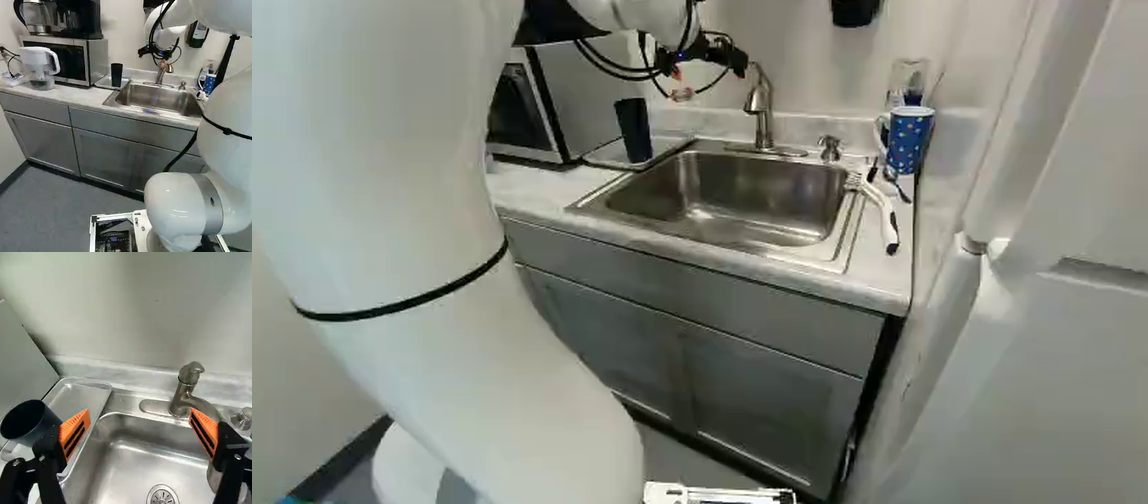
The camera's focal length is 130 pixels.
1. Estimate the camera's range to the sink @ 118,449. Tell me briefly.
533 millimeters from the camera.
2. How far is the metal tray @ 78,394 from the tap @ 181,396? Answer in a sentence.
That's roughly 393 millimeters.
3. Range to pixel 205,426? Tell me briefly.
Close to 127 millimeters.
4. i need the depth for the metal tray @ 78,394
Tell me briefly.
Estimated at 526 millimeters.
5. What is the distance between the camera and pixel 1,358? Tell me briefly.
Roughly 358 millimeters.
6. What distance separates the sink @ 118,449 from pixel 172,431? Answer in a sentence.
They're about 253 millimeters apart.
